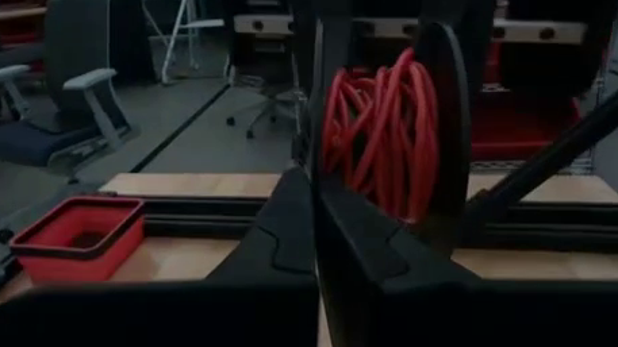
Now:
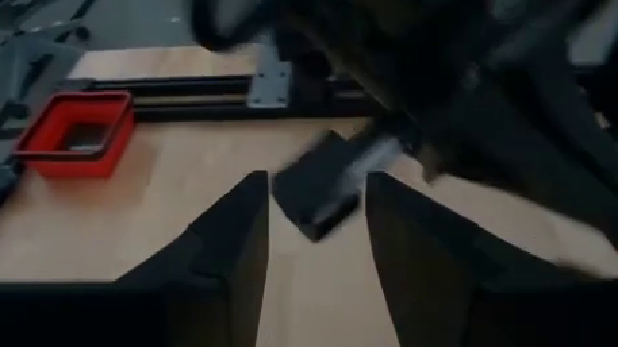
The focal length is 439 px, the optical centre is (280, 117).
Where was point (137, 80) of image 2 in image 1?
[159, 196]
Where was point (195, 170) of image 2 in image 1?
hidden
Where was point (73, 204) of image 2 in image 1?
hidden
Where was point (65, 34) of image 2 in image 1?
hidden
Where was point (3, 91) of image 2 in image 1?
hidden
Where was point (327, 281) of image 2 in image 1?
out of view
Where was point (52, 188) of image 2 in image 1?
hidden
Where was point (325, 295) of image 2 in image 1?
out of view
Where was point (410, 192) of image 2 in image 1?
on the gripper
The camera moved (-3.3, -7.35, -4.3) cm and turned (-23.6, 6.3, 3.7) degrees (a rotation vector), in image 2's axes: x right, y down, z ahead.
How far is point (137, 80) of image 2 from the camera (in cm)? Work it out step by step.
In image 1: (159, 196)
Lens distortion: small
Without the rotation = (159, 196) rotated by (23.6, -6.3, -3.7) degrees = (103, 22)
Shift in y = 22 − 80 = -58 px
Pixels from centre = 22 − 117 = -95 px
Depth = (focal length × move down − pixels from centre × move ahead) / shift = (439 × (-7.35) − (-95) × (-4.3)) / (-58) = (-3226.65 − 408.5) / (-58) = -3635.15 / (-58) = 62.7 cm
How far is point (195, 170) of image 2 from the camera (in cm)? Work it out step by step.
In image 1: hidden, so can't triangulate
Depth by eye ≈ 51.8 cm
